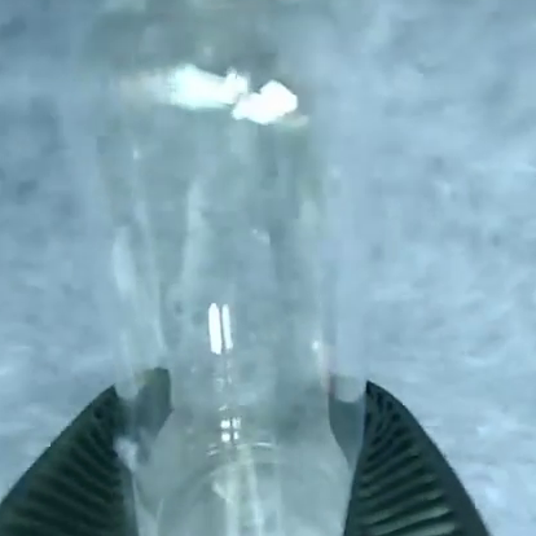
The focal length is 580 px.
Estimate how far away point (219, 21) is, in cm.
8.8
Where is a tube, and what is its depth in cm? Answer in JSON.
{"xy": [193, 128], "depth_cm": 9.5}
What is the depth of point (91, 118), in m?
0.095
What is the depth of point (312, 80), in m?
0.091
